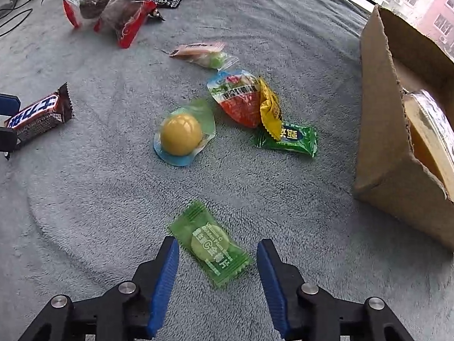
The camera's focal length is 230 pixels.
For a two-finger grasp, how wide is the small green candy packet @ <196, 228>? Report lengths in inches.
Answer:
1 inch or so.
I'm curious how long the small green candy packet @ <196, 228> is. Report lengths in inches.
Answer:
My estimate is 2 inches.
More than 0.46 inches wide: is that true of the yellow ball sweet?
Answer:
yep
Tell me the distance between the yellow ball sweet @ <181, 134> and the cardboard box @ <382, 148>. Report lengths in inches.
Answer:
My estimate is 5 inches.
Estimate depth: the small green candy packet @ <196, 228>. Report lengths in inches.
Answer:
I'd estimate 5 inches.
